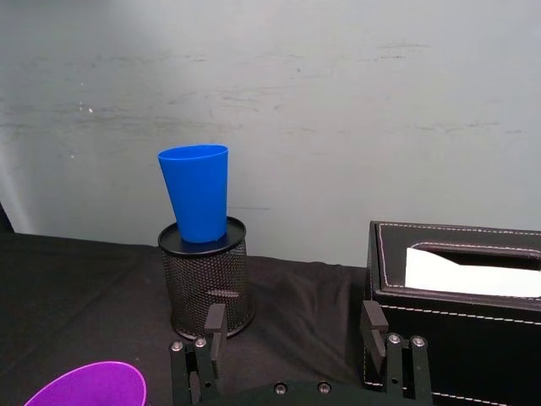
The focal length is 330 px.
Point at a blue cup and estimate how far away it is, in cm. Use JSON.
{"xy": [194, 169], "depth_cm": 27.2}
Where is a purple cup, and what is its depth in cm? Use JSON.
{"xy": [110, 382], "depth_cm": 19.9}
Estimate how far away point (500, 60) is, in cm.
56.6
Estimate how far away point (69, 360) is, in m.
0.30
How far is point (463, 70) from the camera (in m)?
0.58
